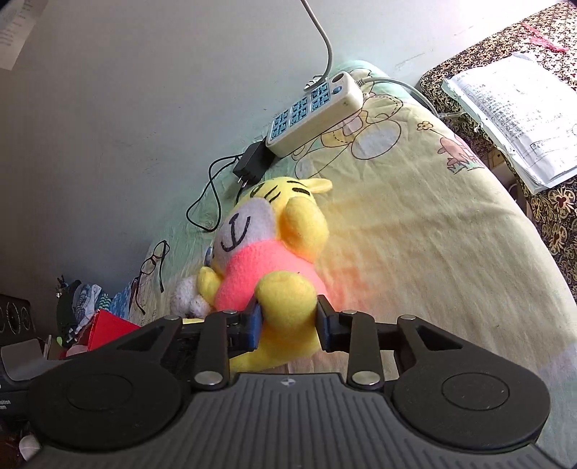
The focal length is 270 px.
How far from the camera would you say the bed at pixel 432,234 is? Spell it out. one hundred eighty millimetres
closer to camera: the spot at pixel 124,128 or the spot at pixel 388,411? the spot at pixel 388,411
How far is the spot at pixel 140,156 from me, looking through this camera? Spell it out. five hundred seventy-seven millimetres
If I drew a straight line from the spot at pixel 303,99 to the bed at pixel 432,234, how long would it be? Spell it out. three hundred twenty-six millimetres
So how far away from us is the spot at pixel 303,99 in this picture? Spell it out. four hundred four millimetres
What is the distance between the camera and the spot at pixel 365,106? Spell it out. three hundred thirty millimetres
